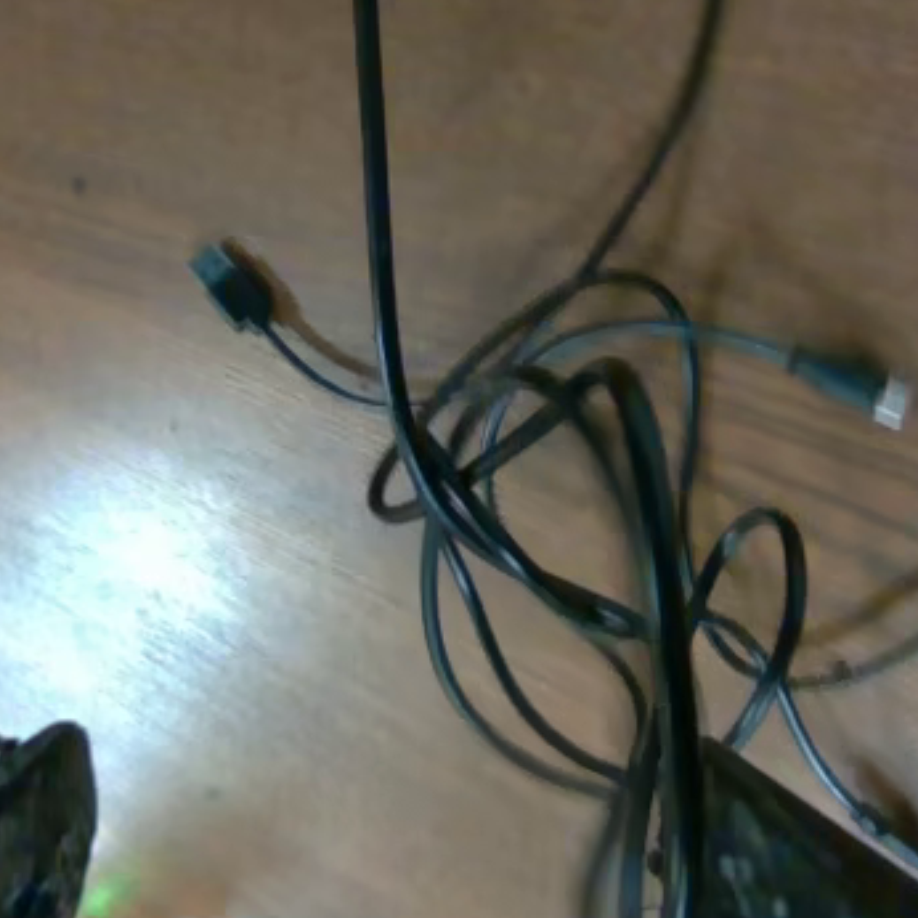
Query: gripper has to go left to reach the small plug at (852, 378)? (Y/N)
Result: N
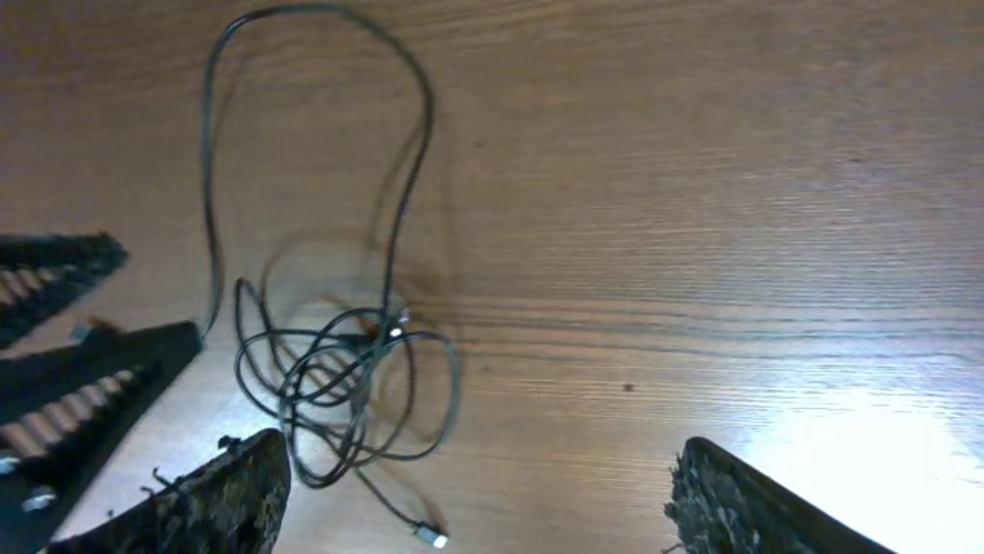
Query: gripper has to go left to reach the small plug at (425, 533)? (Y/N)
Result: Y
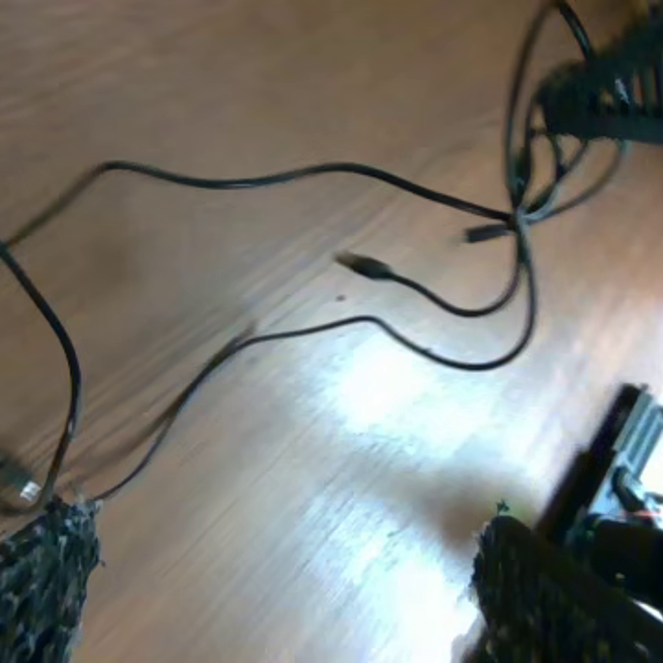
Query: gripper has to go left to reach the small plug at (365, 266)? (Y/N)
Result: N
